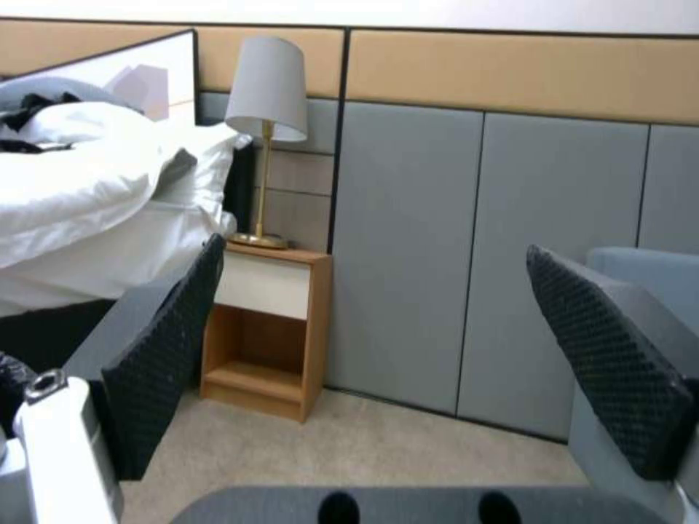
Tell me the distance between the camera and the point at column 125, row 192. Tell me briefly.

The point at column 125, row 192 sits about 2.8 feet away.

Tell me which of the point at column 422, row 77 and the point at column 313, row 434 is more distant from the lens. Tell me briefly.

That's the point at column 422, row 77.

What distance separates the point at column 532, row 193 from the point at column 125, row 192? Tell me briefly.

Best guess: 4.3 feet.

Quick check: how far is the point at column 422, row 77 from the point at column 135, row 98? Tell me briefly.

Roughly 4.0 feet.

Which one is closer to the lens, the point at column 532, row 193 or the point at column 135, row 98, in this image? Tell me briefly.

the point at column 532, row 193

